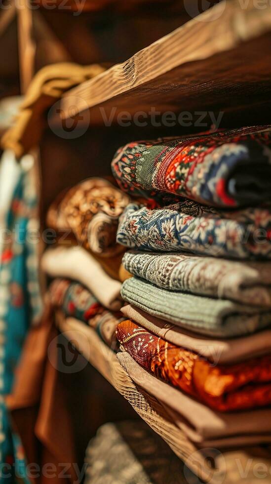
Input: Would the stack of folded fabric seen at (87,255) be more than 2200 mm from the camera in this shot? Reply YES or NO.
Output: NO
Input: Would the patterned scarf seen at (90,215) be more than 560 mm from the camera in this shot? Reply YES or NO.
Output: YES
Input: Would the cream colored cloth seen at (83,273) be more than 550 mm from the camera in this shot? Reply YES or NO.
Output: YES
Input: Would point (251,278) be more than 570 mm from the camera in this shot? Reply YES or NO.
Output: YES
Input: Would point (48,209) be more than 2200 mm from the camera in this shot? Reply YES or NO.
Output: NO
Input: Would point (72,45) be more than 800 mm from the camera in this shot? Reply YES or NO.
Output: YES
